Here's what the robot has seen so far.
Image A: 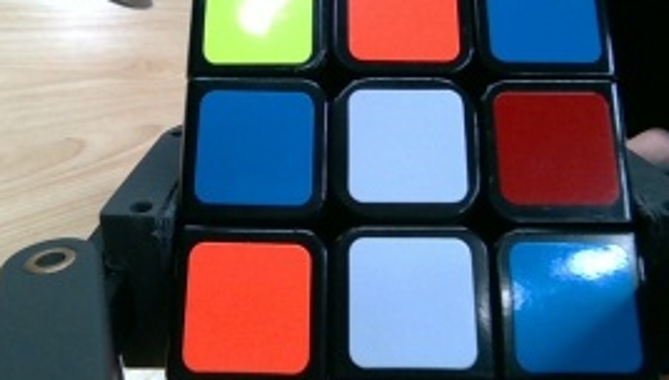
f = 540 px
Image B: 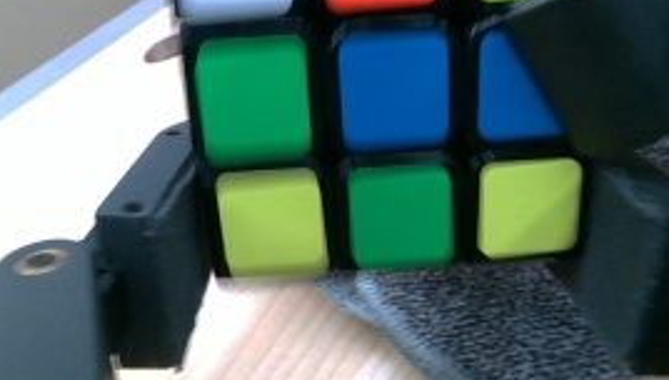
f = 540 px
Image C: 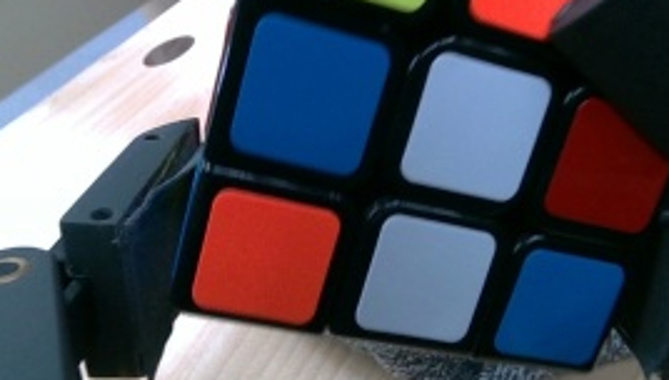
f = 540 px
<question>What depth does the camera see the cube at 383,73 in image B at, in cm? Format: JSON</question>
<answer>{"value_cm": 7.6}</answer>
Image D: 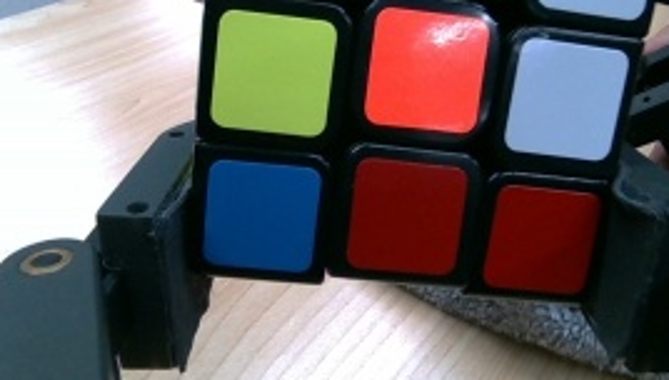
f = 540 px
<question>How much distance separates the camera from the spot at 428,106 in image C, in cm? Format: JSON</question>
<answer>{"value_cm": 7.2}</answer>
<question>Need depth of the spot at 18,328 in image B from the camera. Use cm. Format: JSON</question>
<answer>{"value_cm": 5.8}</answer>
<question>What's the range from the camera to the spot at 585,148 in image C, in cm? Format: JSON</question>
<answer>{"value_cm": 7.4}</answer>
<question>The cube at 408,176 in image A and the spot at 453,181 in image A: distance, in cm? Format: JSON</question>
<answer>{"value_cm": 0.6}</answer>
